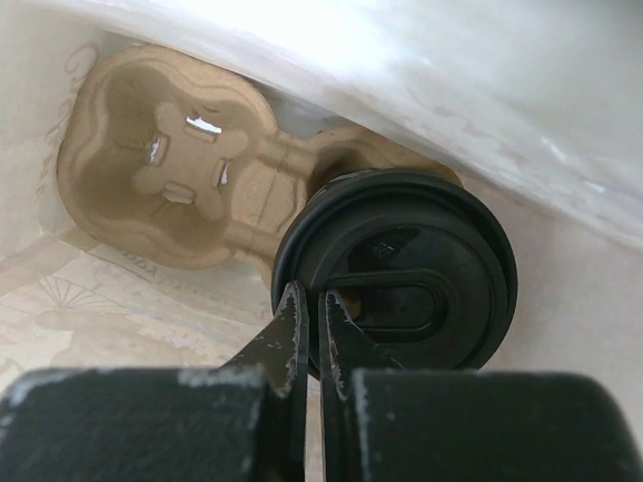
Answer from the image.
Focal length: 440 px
**Need depth of the point at x=18, y=139 from the camera.
a) 121 mm b) 187 mm c) 289 mm**
b

**Need depth of the point at x=155, y=224 from the camera.
a) 267 mm b) 184 mm**
a

**Need depth of the point at x=406, y=251 from the camera.
a) 689 mm b) 1494 mm c) 147 mm d) 318 mm**
c

